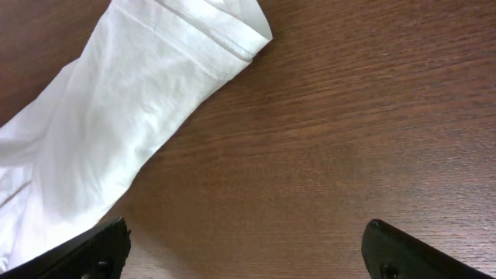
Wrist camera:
To line the gripper up with the white cloth @ (169,46), it should move 2.3 inches left and 2.2 inches up.
